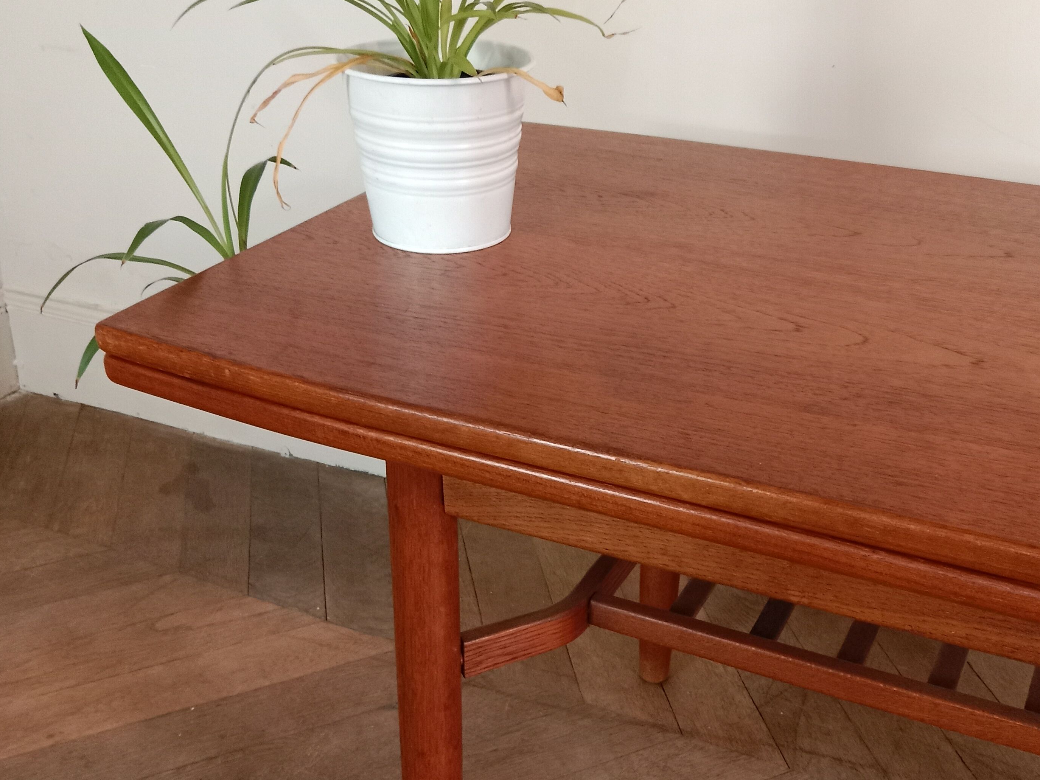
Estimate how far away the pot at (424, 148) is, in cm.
86.1
